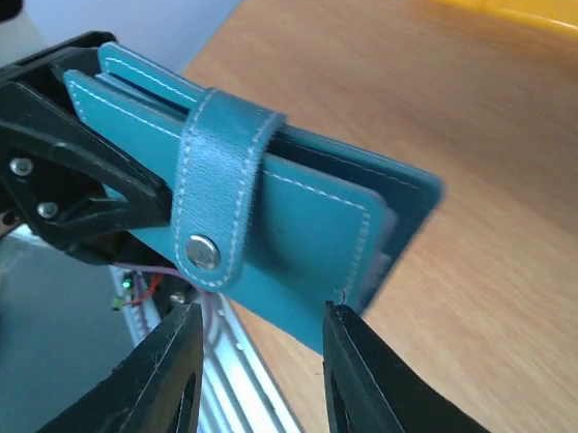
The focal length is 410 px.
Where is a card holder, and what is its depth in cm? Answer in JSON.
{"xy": [294, 220], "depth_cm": 9.8}
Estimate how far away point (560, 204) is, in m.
0.290
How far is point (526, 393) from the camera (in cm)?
26.3
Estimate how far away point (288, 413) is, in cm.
34.8
